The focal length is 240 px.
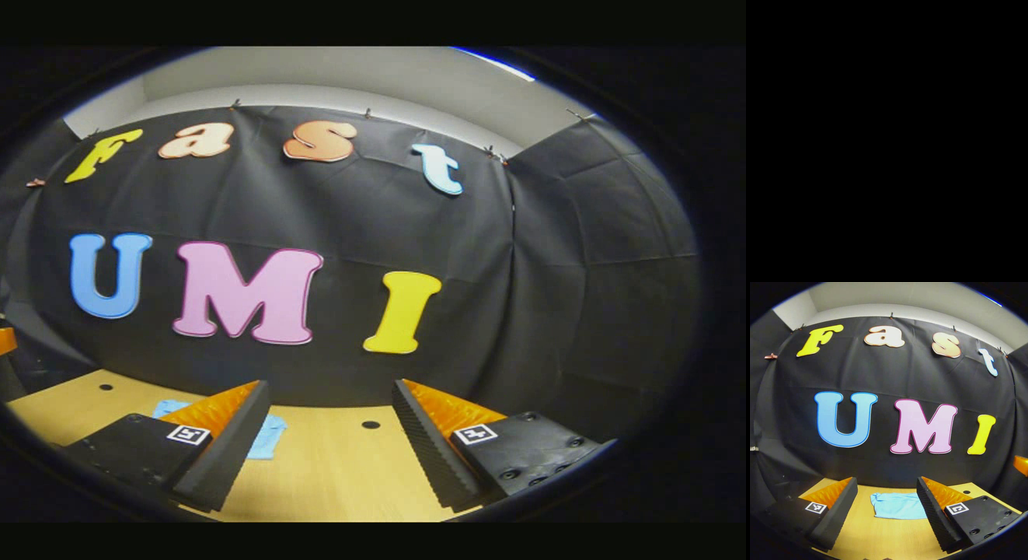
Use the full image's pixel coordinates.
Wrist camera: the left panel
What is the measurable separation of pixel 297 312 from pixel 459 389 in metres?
0.699

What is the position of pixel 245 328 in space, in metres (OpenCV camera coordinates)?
(-0.329, 0.139, 0.536)

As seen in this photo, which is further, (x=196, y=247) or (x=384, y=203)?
(x=384, y=203)

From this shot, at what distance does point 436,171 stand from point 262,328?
2.476 feet

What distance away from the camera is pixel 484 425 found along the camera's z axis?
7.1 cm

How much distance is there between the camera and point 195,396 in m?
0.507

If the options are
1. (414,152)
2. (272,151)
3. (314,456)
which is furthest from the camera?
(414,152)

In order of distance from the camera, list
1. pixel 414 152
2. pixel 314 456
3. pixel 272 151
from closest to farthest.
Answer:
pixel 314 456
pixel 272 151
pixel 414 152

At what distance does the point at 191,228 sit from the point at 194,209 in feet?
0.199

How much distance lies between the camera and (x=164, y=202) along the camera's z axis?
1.365ft

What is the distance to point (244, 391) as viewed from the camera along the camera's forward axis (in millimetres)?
108

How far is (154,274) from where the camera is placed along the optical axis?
16.91 inches

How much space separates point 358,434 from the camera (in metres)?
0.573

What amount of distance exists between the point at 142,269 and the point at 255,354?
449mm

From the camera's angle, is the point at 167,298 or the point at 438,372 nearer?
the point at 167,298

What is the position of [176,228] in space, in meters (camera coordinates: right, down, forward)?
(-0.512, -0.178, 0.447)

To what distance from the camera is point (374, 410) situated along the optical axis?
2.389 ft

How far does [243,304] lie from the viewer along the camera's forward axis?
52.5 cm

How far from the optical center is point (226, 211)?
496mm

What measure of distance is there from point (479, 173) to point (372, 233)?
55.8 centimetres

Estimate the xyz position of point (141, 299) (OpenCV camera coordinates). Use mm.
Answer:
(-654, 46, 411)

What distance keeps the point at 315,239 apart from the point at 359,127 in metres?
0.451
